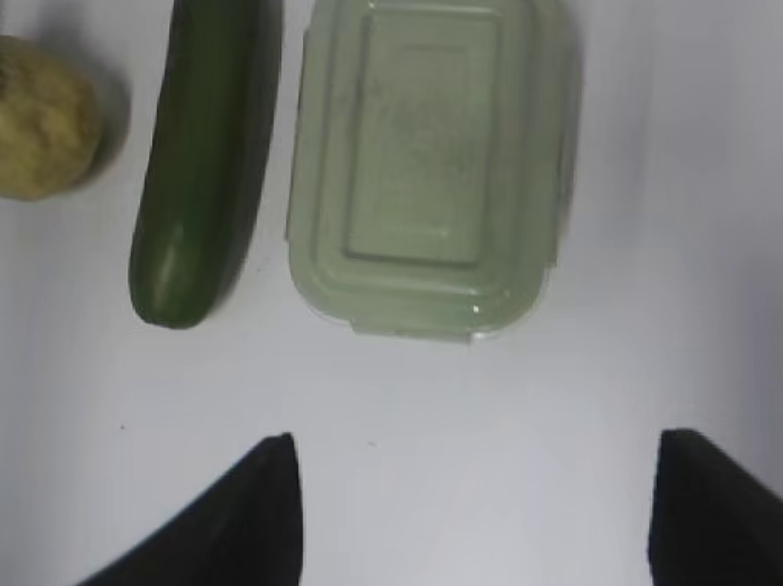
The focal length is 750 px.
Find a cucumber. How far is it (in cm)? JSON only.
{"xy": [203, 146], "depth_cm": 31.3}
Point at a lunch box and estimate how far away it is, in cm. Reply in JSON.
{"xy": [431, 156], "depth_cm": 28.1}
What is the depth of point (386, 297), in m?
0.28
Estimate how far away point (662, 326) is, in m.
0.33
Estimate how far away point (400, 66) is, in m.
0.28
